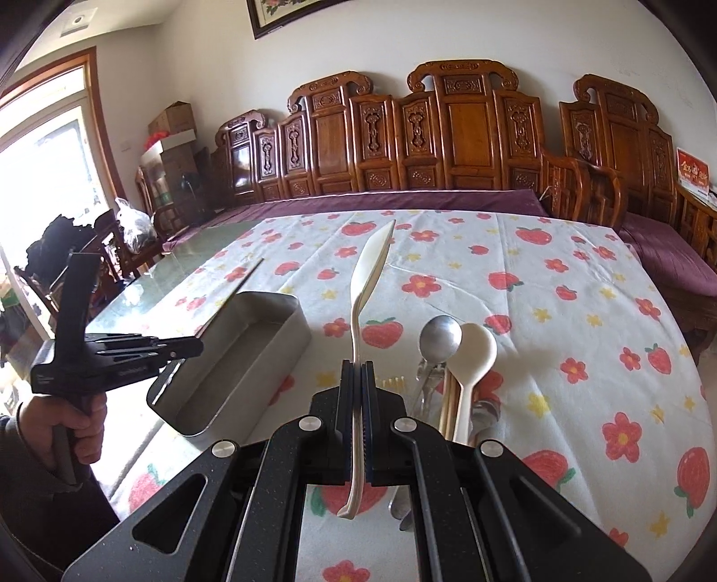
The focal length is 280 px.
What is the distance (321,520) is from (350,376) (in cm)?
15.4

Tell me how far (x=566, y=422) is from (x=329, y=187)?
1.45 m

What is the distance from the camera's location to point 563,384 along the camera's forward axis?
0.21 meters

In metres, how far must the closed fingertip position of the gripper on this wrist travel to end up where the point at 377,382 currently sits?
0.15

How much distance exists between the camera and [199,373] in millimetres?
307

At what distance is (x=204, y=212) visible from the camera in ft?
5.44

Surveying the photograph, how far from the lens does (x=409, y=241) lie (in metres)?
0.51

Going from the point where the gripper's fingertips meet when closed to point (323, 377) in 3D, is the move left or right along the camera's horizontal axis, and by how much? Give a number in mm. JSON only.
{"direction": "left", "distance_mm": 38}

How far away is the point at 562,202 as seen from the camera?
2.185 ft

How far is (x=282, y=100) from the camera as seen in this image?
1276mm

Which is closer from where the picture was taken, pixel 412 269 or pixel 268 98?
pixel 412 269

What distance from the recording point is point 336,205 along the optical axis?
45.86 inches

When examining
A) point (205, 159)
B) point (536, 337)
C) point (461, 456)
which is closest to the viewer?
point (461, 456)

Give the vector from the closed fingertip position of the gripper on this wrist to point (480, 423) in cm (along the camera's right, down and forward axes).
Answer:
(10.8, 7.1, 8.1)

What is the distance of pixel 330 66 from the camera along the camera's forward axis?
1067 mm

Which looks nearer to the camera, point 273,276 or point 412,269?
point 412,269

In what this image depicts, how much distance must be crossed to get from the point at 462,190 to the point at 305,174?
2.804ft

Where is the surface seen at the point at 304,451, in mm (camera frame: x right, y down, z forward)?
(-15, 43, 70)

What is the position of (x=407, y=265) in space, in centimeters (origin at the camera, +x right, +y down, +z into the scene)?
(8.2, -5.9, 44.1)

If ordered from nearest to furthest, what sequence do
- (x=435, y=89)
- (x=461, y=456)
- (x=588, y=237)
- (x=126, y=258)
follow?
(x=461, y=456), (x=588, y=237), (x=435, y=89), (x=126, y=258)

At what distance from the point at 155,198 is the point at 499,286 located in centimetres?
214.3

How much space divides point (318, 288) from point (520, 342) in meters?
0.30

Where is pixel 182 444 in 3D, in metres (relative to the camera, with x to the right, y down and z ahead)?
(-0.196, 0.160, 0.233)

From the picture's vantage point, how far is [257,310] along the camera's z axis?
375 millimetres

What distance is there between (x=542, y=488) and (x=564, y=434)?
0.20 m

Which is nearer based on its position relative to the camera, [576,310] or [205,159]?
[576,310]

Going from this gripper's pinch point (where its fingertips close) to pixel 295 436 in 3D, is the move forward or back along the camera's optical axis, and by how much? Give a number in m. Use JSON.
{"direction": "back", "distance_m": 0.057}
